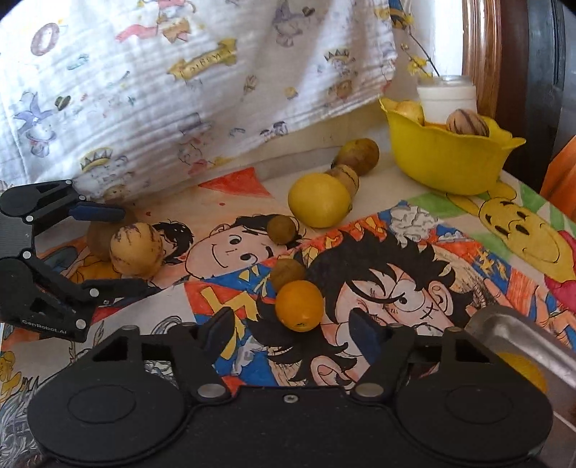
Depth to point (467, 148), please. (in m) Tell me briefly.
Along the camera's viewing axis, point (467, 148) is 0.239 m out.
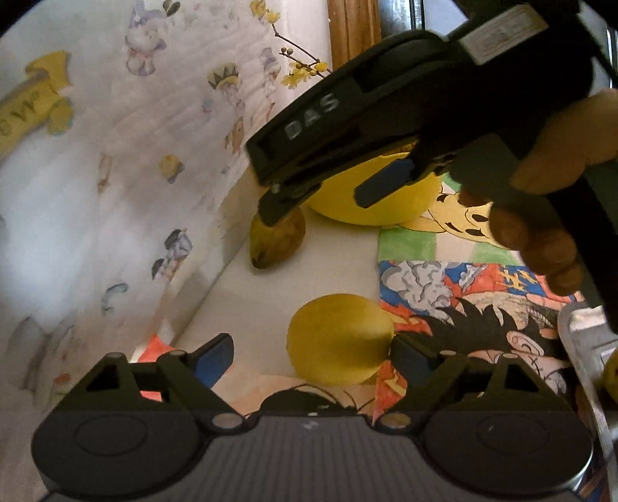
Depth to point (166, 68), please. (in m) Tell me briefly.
Along the camera's viewing axis, point (166, 68) is 0.125 m out.
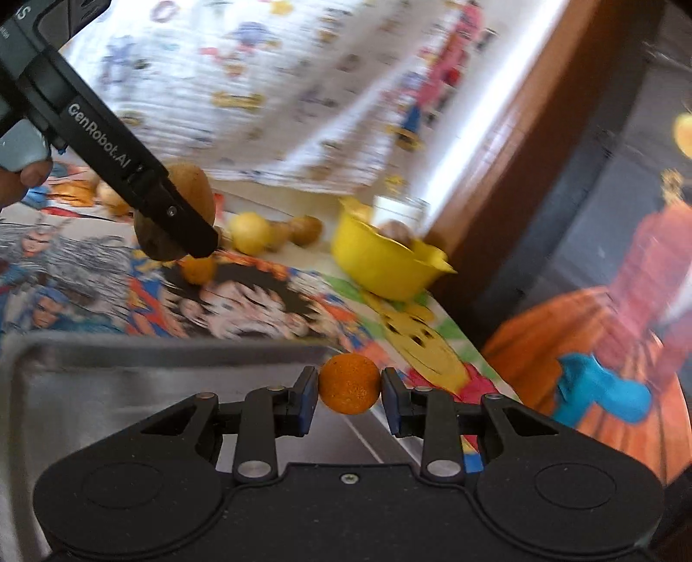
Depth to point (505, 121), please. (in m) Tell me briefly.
Along the camera's viewing axis, point (505, 121) is 0.517 m out.
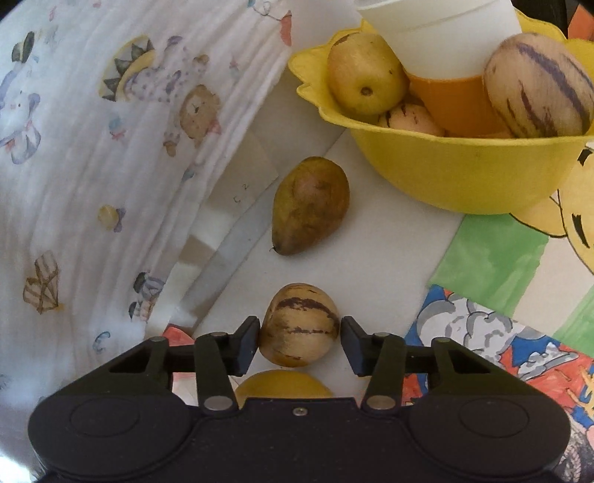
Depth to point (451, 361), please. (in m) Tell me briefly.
Along the camera's viewing axis, point (451, 361) is 0.078 m out.
